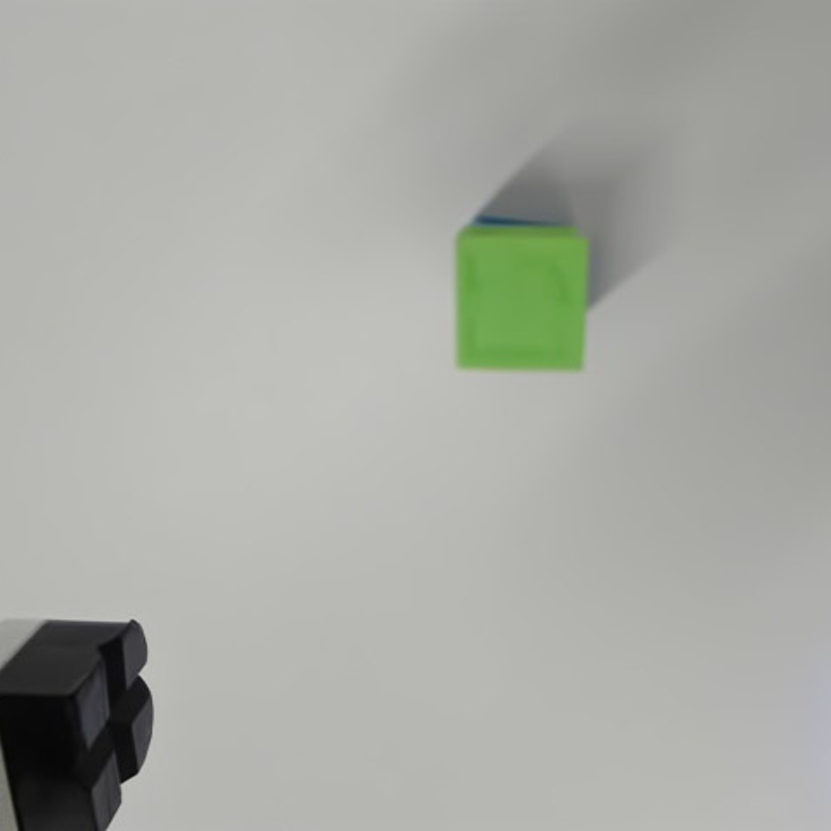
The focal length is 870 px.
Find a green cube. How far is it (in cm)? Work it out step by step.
Location: (521, 272)
Edge pixels: (458, 295), (586, 297)
Size in pixels = sqrt((586 - 458)^2 + (297 - 295)^2) = 128 px
Real size: about 5.2 cm
Distance = focal length * real size / size in pixels = 870 * 5.2 / 128 = 35.3 cm
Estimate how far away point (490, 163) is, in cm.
44.0
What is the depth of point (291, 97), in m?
0.432
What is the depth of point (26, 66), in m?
0.428
